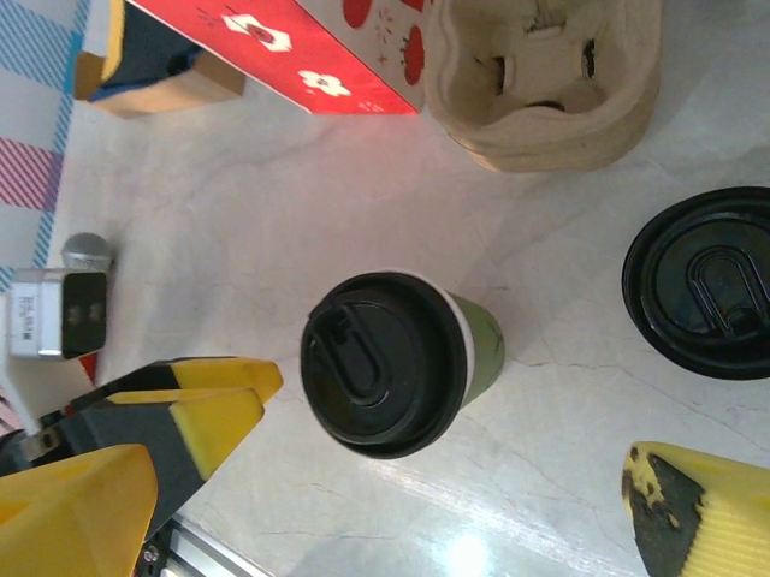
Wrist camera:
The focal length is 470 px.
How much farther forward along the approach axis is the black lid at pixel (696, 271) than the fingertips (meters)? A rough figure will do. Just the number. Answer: 0.15
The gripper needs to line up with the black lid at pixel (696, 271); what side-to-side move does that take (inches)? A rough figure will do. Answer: 6 to the right
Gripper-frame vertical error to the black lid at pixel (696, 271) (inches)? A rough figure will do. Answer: 1 down
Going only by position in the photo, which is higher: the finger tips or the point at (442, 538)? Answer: the finger tips
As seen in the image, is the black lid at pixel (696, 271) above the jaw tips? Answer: yes
